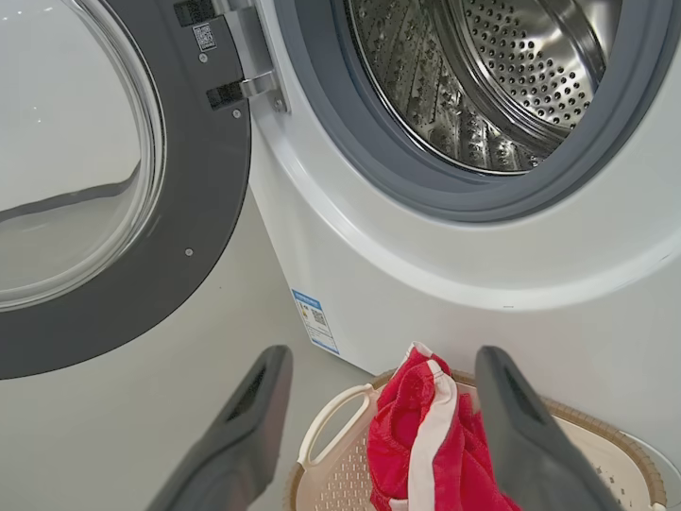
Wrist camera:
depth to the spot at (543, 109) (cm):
59.2
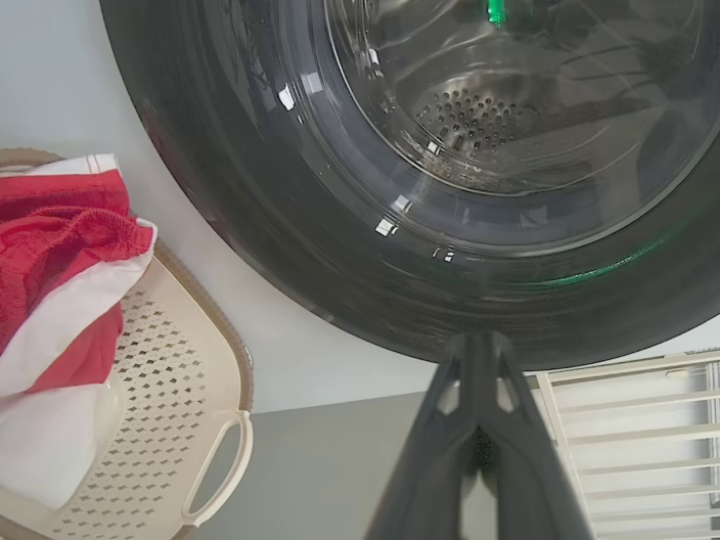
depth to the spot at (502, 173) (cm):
37.0
